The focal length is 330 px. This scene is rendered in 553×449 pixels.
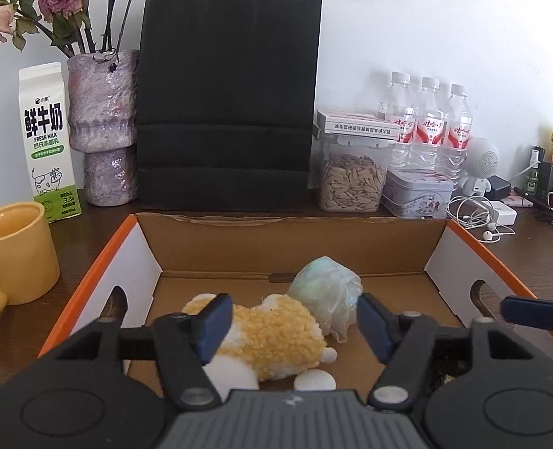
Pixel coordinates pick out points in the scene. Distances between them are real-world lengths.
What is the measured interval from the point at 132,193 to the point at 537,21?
90.0cm

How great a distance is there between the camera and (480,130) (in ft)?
1.861

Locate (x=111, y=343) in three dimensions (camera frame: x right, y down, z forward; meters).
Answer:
(-0.046, 0.033, 0.080)

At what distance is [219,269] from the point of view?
322mm

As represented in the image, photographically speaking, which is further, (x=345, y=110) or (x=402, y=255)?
(x=345, y=110)

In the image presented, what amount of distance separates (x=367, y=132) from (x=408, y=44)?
0.262 m

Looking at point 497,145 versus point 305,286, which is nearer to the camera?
point 305,286

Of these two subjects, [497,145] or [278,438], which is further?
[497,145]

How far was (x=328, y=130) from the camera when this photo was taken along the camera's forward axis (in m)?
0.386

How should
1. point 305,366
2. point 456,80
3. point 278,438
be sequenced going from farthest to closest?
point 456,80
point 305,366
point 278,438

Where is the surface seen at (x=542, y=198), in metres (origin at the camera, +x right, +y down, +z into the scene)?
(0.589, -0.055, 0.560)

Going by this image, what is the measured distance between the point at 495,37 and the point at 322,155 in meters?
0.467

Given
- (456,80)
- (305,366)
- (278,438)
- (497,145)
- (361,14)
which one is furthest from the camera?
(497,145)

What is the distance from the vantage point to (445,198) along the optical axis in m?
0.484

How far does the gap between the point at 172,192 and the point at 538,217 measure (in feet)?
2.283

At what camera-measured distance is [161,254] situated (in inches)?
12.35

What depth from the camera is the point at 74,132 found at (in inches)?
16.11

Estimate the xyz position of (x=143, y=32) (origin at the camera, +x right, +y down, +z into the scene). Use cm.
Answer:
(-18.7, -26.2, 37.3)

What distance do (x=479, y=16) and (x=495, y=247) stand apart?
456 mm

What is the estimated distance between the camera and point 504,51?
1.616 ft

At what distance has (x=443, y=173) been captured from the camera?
55.7 cm

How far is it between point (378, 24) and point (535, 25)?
0.405 meters

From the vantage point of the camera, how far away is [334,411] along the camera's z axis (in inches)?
2.16
